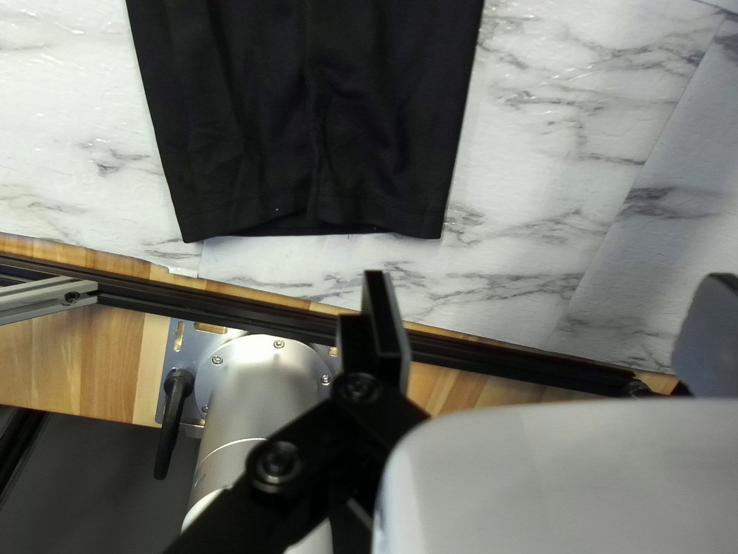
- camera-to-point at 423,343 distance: 47.1 centimeters
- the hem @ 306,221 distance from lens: 40.6 centimeters
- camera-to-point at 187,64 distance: 34.6 centimeters
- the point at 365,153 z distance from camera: 39.0 centimeters
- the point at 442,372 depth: 50.6 centimeters
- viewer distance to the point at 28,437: 84.0 centimeters
